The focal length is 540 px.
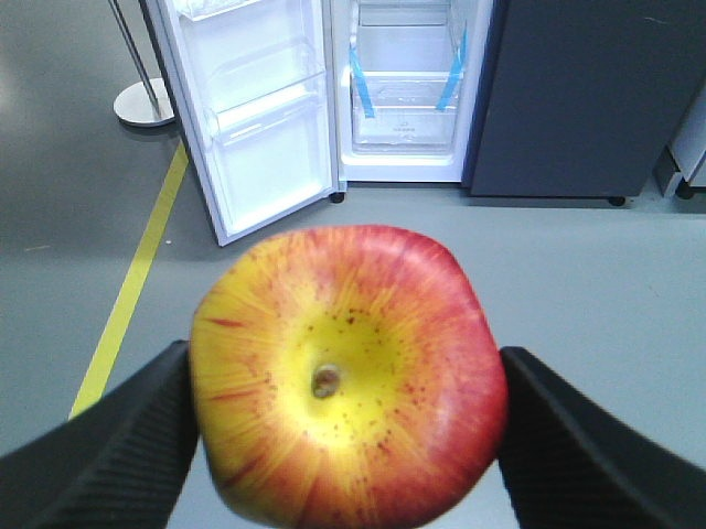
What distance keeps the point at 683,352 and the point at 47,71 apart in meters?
2.352

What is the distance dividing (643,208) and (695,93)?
0.329 meters

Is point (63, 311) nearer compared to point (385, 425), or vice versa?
point (385, 425)

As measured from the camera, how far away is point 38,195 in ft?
5.526

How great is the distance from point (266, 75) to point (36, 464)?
119.6 cm

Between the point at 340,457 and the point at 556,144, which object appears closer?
the point at 340,457

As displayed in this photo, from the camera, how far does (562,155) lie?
4.757ft

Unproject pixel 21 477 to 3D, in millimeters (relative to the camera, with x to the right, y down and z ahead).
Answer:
(-43, 30, 71)

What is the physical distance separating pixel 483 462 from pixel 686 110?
1.513m

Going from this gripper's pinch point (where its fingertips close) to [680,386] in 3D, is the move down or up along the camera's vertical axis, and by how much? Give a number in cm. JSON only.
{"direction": "down", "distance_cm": 27.3}

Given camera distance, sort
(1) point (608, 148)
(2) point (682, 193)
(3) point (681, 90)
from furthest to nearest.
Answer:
(2) point (682, 193)
(1) point (608, 148)
(3) point (681, 90)

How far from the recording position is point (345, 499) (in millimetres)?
96

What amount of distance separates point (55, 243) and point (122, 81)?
0.837 m

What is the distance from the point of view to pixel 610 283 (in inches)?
54.86

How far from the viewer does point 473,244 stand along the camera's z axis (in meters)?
1.495

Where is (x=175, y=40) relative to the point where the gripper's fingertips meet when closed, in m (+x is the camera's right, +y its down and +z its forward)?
(-0.319, -0.411, 0.879)

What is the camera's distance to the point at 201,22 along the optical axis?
3.337 feet

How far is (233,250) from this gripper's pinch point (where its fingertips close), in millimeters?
1425

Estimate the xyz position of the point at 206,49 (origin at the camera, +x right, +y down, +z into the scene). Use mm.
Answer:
(-280, -389, 1064)

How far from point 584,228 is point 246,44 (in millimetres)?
1017

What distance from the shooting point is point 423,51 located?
1631 millimetres

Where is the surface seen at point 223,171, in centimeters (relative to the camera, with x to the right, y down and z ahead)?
(-30.0, -18.2, 128.3)

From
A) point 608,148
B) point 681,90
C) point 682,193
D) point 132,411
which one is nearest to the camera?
point 132,411

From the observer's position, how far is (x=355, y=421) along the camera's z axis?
10.1 cm

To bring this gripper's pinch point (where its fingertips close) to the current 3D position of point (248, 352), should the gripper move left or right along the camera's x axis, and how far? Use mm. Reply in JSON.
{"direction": "left", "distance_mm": 19}

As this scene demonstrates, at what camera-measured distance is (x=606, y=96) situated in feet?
4.309

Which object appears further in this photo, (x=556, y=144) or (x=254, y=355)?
(x=556, y=144)
